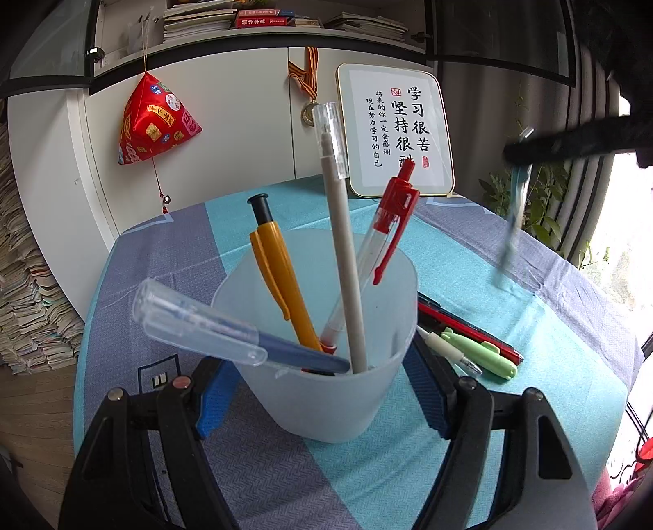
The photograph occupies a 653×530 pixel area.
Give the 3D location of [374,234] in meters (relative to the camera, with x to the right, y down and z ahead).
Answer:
(0.019, -0.012, 0.098)

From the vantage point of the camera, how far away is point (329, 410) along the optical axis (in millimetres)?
80

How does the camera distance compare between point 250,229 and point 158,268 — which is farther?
point 250,229

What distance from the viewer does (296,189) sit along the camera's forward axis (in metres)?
0.408

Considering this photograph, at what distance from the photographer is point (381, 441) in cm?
11.3

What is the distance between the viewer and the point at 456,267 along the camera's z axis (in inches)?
9.37

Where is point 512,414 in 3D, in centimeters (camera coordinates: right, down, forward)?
(6.4, 5.1, 5.7)

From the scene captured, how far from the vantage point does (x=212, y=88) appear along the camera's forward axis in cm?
42.4

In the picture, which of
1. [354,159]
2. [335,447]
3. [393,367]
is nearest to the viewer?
[393,367]

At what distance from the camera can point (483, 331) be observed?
0.161 m

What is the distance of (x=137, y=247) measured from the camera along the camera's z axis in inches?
11.12

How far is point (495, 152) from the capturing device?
0.616 meters

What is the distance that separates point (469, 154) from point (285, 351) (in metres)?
0.922

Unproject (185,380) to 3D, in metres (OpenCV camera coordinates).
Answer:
(-0.052, 0.042, 0.074)

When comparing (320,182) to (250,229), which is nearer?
(250,229)

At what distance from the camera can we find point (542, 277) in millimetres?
216

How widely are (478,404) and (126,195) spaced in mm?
700

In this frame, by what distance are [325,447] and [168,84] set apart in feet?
2.163

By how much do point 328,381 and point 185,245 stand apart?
0.285 metres

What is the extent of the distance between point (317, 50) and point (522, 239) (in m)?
0.625

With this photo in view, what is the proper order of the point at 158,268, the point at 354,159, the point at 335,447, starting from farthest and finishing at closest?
the point at 354,159 > the point at 158,268 > the point at 335,447

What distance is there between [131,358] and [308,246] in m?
0.174

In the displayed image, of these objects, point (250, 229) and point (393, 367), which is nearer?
point (393, 367)
